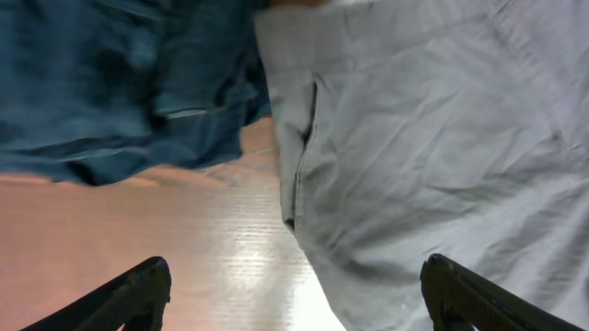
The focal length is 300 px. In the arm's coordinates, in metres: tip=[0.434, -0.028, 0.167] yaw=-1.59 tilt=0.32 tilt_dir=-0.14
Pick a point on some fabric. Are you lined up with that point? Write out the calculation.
Fabric: pixel (430, 92)
Where the gripper would land: (287, 177)
Offset right in the image ≈ 0.126 m
Offset up in the image ≈ 0.077 m
Image right, in the arm's axes = (cos(yaw), sin(yaw)) = (cos(-1.59), sin(-1.59)) = (-0.019, -1.000)
Image up, in the arm's axes = (-sin(yaw), cos(yaw)) = (1.000, -0.019)
Move = offset right × image right + offset up × image up = 0.126 × (-0.019, -1.000) + 0.077 × (1.000, -0.019) = (0.075, -0.127) m
New position = tip + move = (0.434, -0.028) + (0.075, -0.127) = (0.509, -0.155) m
Distance to move = √(0.075² + (-0.127)²) = 0.147 m
Lined up (within 0.02 m)? 0.147 ≥ 0.02, so no
